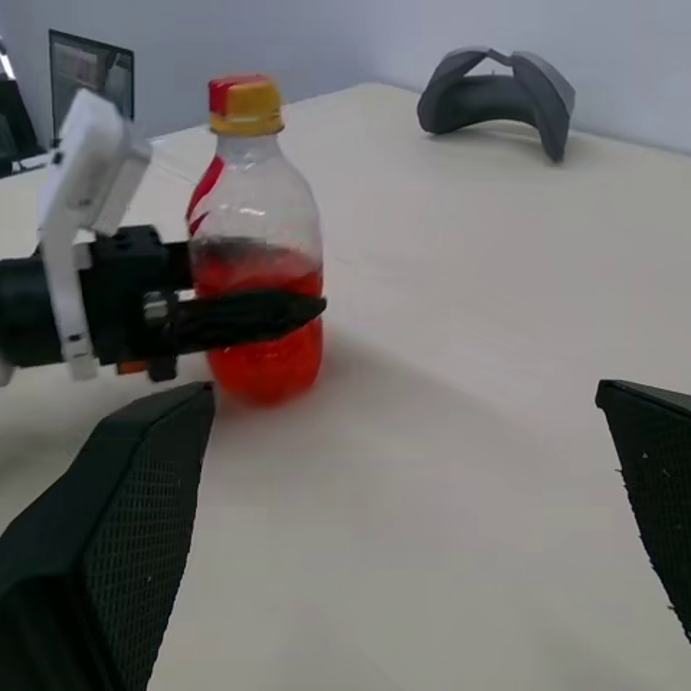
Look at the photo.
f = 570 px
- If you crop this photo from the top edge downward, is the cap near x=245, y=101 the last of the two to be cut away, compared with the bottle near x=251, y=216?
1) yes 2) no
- 2) no
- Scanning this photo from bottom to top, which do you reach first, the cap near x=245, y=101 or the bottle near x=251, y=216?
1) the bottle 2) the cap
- 1) the bottle
